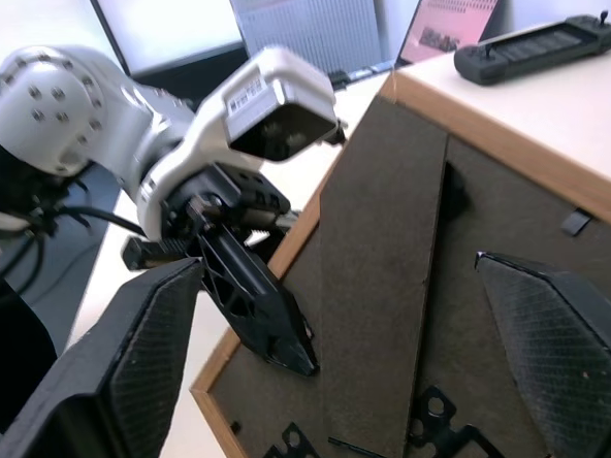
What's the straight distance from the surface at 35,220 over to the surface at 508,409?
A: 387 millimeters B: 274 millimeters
B
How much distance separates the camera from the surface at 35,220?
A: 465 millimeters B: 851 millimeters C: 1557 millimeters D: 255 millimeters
D
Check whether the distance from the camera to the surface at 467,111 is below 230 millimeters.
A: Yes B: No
A
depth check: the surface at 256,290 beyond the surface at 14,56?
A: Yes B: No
B
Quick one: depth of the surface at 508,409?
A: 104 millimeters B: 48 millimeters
A
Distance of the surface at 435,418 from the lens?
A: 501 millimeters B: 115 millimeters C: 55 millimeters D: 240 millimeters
B
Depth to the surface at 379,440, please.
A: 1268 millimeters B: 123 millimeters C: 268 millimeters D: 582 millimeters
B
